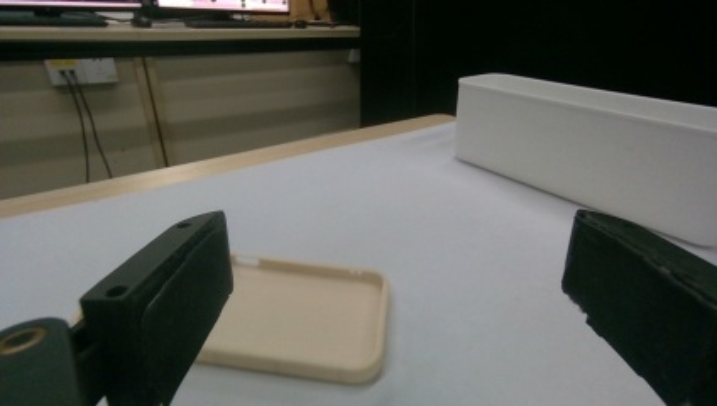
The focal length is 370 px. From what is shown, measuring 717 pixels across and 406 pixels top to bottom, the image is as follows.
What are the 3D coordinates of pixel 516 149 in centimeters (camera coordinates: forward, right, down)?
(38.7, 16.7, -5.7)

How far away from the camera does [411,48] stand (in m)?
1.35

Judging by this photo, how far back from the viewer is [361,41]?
4.552 ft

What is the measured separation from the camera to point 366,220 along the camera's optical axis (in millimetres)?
322

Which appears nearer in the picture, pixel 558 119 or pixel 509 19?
pixel 558 119

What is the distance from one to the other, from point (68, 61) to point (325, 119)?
1.01m

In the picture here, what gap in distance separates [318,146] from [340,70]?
1.33 m

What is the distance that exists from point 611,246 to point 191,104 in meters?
1.52

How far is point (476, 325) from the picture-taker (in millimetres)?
222

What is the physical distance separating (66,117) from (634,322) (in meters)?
1.47

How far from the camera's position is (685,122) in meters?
0.34

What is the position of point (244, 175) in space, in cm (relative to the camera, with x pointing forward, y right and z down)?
(39.1, -12.2, -3.0)

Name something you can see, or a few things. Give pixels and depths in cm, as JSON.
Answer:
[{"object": "phone case", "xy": [296, 315], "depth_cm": 22.2}]

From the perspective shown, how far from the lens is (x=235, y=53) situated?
1063 mm

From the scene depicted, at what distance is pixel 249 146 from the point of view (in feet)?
5.28

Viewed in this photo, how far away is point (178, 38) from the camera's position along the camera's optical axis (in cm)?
95.4

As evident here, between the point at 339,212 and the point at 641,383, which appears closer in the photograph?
the point at 641,383

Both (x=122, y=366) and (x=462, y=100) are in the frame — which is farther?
(x=462, y=100)
